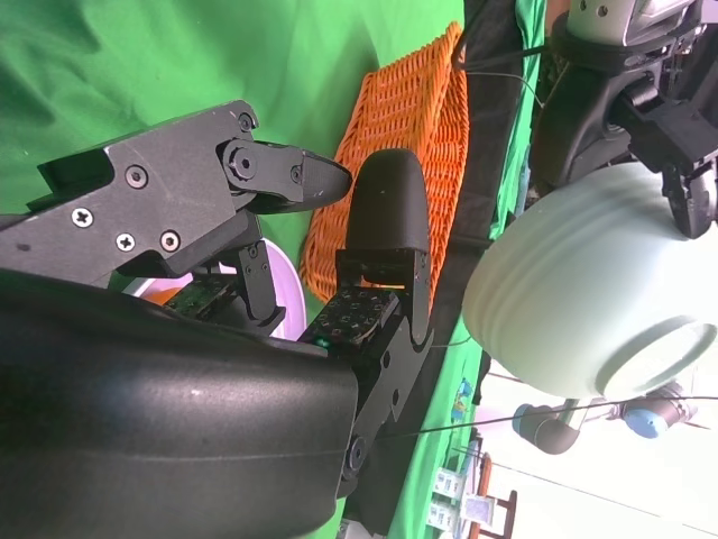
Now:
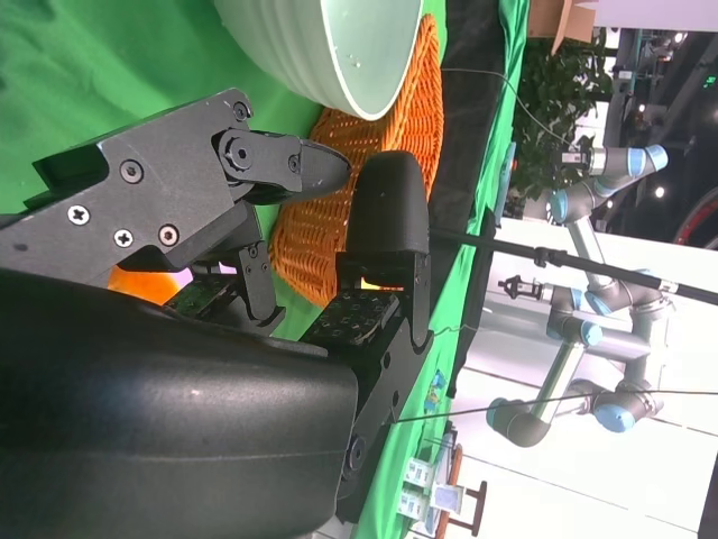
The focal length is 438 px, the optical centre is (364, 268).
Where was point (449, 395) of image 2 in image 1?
[474, 403]
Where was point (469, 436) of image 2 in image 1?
[497, 444]
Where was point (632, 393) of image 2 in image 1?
[666, 399]
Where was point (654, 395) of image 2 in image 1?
[688, 401]
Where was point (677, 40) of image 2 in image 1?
[696, 33]
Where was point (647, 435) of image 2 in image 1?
[681, 440]
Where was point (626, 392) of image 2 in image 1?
[660, 398]
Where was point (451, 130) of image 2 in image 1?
[472, 135]
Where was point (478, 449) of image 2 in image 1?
[506, 458]
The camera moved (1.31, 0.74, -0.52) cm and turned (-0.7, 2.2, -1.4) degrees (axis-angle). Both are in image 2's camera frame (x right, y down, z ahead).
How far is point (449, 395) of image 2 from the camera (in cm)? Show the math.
Same point in image 1: (474, 403)
Lens distortion: small
With the camera's turn undone = (474, 403) rotated by (0.7, -2.2, 1.4) degrees = (453, 398)
Shift in x = 453 - 449 = 4 px, too small to triangulate
Depth by eye ≈ 146.1 cm
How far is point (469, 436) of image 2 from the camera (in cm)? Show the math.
Same point in image 1: (497, 444)
Lens distortion: small
With the camera's turn undone = (497, 444) rotated by (0.7, -2.2, 1.4) degrees = (474, 439)
Shift in x = 474 - 469 = 5 px, too small to triangulate
Depth by eye ≈ 195.2 cm
